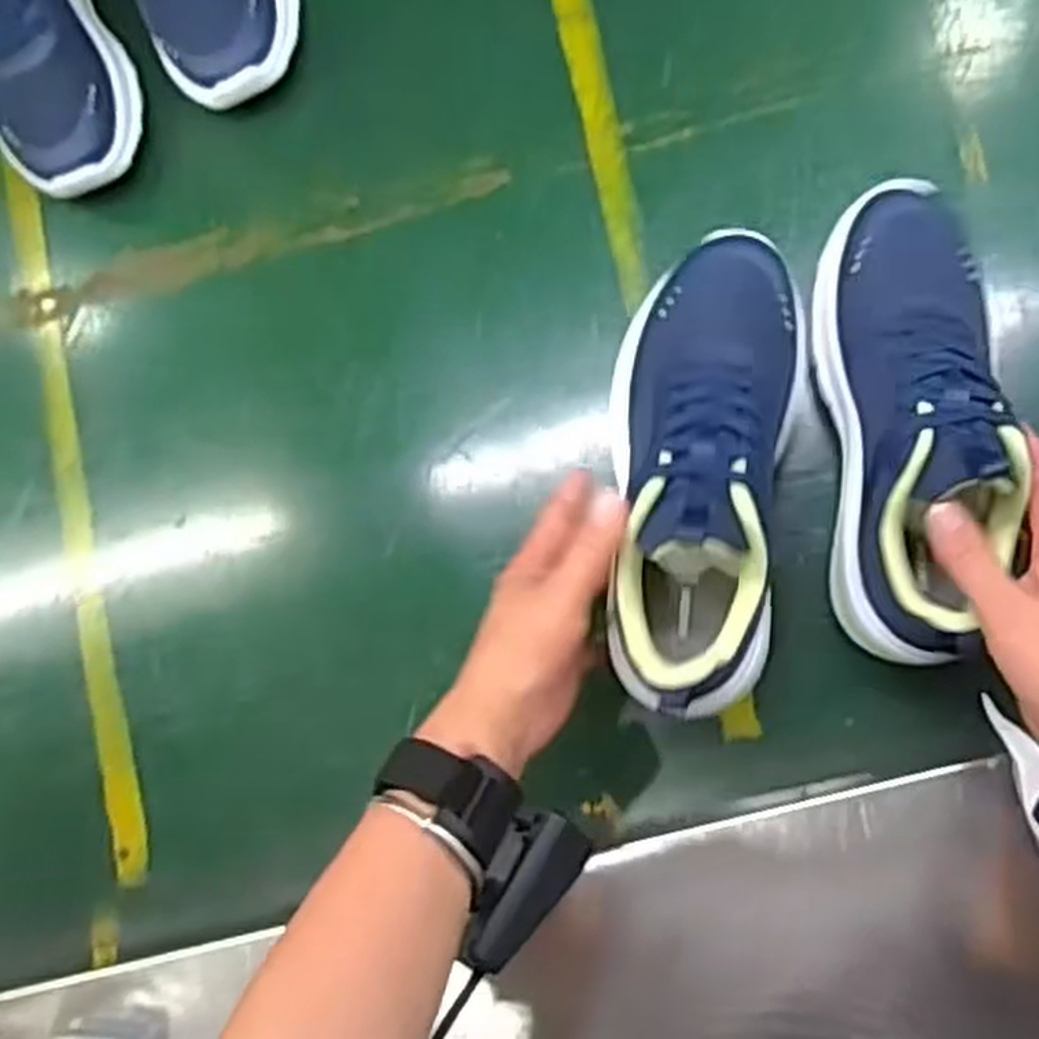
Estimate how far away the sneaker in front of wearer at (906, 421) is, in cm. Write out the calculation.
Opposite edges: (900, 178), (937, 666)
Real span ≈ 23.0 cm
Span in the image = √((937 − 900)² + (666 − 178)²) = 489 px
Focal length ≈ 1070 px
Depth = focal length × real span ÷ span in the image = 1070 × 23.0 ÷ 489 = 50.3 cm
